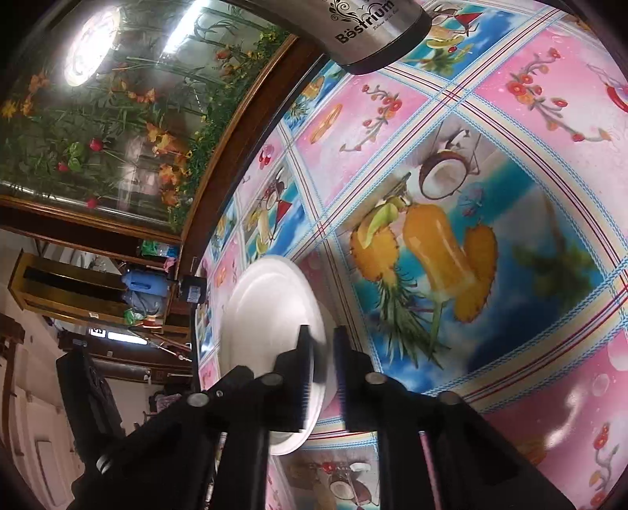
Q1. How much farther from the camera is the point at [133, 312] than the point at [381, 278]? Roughly is fine. Reply in plain English.
A1. The camera's distance to the point at [133, 312] is greater than its distance to the point at [381, 278] by 138 cm.

Q2. depth check: the point at [444, 241] vs the white bowl at [267, 314], which is farther
Reply in plain English.
A2. Seen from the camera, of the point at [444, 241] and the white bowl at [267, 314] the further one is the white bowl at [267, 314].

Q3. Depth to the point at [297, 412], please. Roughly is fine. Reply in plain English.
A3. The point at [297, 412] sits 7 cm from the camera.

Q4. ok so the point at [435, 235] and the point at [494, 302], which one is further away from the camera in this shot
Reply in plain English.
A4. Between the point at [435, 235] and the point at [494, 302], the object deeper in the scene is the point at [435, 235].

Q5. How far into the scene is the point at [212, 405], counting from the camera? Roughly is fine. Reply in plain English.
A5. From the lens, the point at [212, 405] is about 7 cm away.

Q6. What's the as-the-crow-flies distance from the point at [494, 302] to the white bowl at [267, 314]? Roughly is fine. Reply in plain English.
A6. In the real scene, the point at [494, 302] and the white bowl at [267, 314] are separated by 15 cm, point to point.

